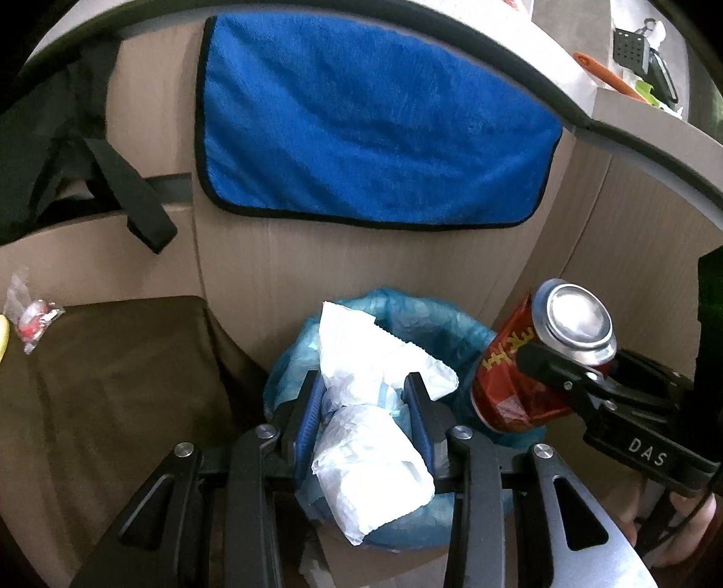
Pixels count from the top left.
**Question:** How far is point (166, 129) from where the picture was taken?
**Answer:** 5.3in.

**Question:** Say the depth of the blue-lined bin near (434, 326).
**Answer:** 11.3in.

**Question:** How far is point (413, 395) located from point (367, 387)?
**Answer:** 1.0in.

